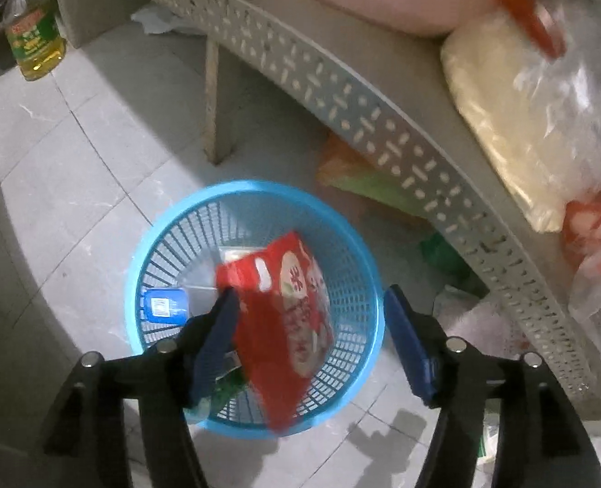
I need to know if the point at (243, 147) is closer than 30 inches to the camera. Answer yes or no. Yes
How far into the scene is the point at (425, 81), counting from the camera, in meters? ~0.167 meters
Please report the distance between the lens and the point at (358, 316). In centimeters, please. ~29.8 centimeters
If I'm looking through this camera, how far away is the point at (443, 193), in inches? ~6.8 inches
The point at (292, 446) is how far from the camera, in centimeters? ~40.3 centimeters
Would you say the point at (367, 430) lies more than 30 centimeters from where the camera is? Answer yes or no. Yes
